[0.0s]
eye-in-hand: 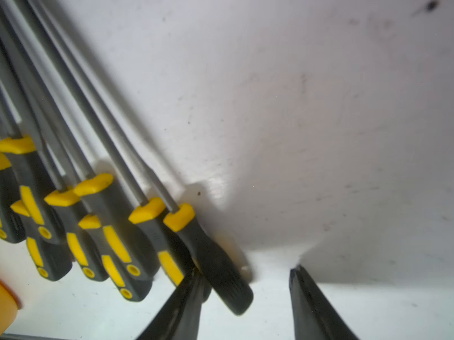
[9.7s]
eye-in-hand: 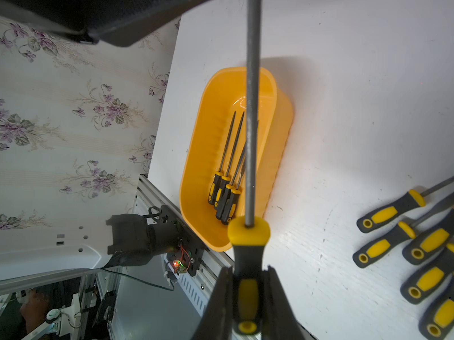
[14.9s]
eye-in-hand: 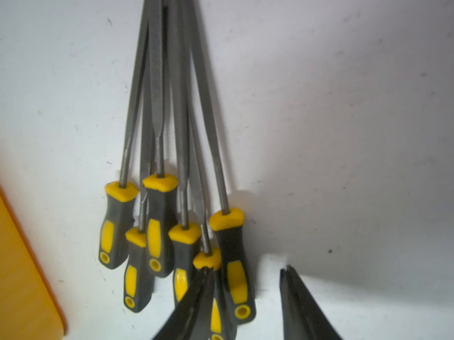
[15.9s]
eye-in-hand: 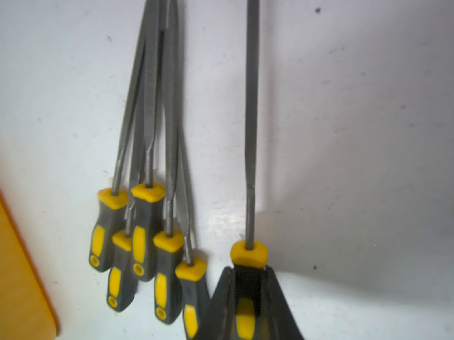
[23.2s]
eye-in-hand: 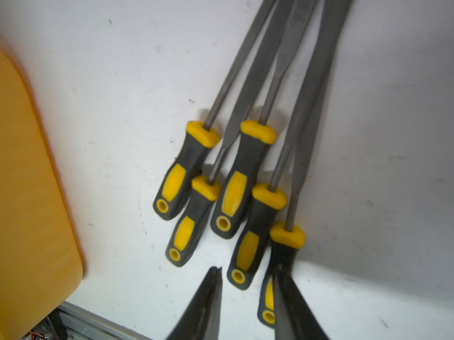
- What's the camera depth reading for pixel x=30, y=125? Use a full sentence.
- Relative to the camera, pixel x=30, y=125 sits at a depth of 0.160 meters.
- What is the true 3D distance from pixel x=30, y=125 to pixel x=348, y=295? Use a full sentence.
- Pixel x=30, y=125 and pixel x=348, y=295 are 0.242 meters apart.
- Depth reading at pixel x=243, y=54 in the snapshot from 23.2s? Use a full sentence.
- Pixel x=243, y=54 in the snapshot from 23.2s lies at roughly 0.086 meters from the camera.
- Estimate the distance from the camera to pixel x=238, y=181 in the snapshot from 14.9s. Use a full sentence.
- The scene depth at pixel x=238, y=181 in the snapshot from 14.9s is 0.099 meters.
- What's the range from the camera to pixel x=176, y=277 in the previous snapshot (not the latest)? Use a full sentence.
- Pixel x=176, y=277 in the previous snapshot (not the latest) appears at a camera distance of 0.118 meters.
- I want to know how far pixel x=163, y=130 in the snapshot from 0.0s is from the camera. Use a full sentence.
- Pixel x=163, y=130 in the snapshot from 0.0s sits 0.082 meters from the camera.
